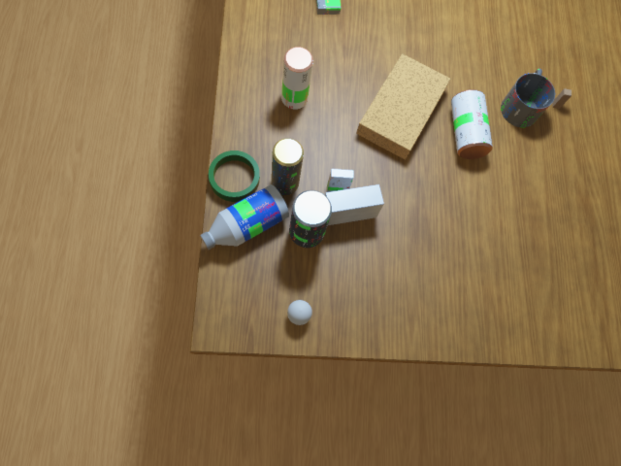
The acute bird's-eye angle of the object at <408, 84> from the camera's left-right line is 61 deg.
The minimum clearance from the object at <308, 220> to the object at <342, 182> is 5.3 cm.
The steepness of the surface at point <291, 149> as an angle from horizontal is 0 deg.
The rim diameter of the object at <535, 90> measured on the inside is 7.8 cm.
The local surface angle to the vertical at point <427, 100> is 90 deg.
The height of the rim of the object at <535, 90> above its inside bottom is 7.2 cm.
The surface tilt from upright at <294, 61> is 89 deg.
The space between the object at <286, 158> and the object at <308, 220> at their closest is 4.5 cm.
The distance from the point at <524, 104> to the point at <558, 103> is 12.3 cm.
